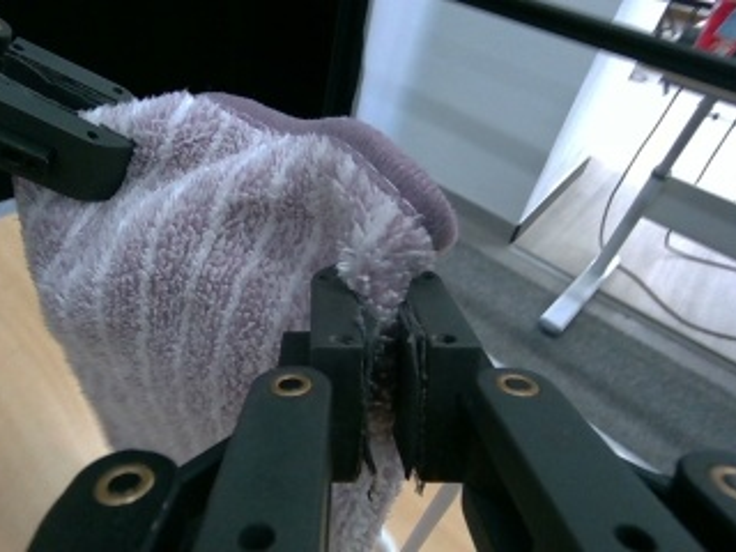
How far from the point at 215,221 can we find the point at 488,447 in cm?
8.1

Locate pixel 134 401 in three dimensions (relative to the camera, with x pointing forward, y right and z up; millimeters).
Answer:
(156, -76, -41)

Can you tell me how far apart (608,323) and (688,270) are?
536 mm

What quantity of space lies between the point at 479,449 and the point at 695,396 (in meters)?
1.597

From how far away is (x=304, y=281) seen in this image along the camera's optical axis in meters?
0.110

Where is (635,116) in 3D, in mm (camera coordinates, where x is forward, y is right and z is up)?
(2220, 1137, 683)

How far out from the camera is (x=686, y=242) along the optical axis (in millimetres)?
1966

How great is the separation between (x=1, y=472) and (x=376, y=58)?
162.9 cm

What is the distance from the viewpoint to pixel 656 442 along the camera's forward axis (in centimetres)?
125.4

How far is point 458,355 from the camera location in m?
0.078

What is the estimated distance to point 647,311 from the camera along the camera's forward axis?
1623 millimetres

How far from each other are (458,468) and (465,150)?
5.478ft

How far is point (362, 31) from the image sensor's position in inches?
56.43

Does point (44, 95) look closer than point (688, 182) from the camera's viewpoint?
Yes

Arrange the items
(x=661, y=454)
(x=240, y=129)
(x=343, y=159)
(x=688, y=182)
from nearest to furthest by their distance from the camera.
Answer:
(x=343, y=159), (x=240, y=129), (x=661, y=454), (x=688, y=182)

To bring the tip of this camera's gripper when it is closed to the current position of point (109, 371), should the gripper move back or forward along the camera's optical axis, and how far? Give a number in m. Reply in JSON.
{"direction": "forward", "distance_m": 0.041}

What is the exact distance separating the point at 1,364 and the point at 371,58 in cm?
156.3

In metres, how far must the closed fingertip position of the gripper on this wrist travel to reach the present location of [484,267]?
1.552

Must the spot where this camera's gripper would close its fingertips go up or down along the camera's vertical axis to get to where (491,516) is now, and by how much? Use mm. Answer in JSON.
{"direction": "down", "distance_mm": 27}

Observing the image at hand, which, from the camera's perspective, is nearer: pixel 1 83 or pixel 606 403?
pixel 1 83

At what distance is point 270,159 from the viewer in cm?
11.8

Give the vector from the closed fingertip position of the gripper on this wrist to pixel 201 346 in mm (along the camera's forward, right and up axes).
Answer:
(8, -41, -11)

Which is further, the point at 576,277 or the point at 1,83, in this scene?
the point at 576,277

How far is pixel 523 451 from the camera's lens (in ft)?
0.192

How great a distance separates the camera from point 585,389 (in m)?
1.333

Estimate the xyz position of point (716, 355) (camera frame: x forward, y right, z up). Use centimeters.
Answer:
(153.1, 100.8, -23.1)

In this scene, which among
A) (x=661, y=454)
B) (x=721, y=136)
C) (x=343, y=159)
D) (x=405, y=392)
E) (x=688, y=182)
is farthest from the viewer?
(x=721, y=136)
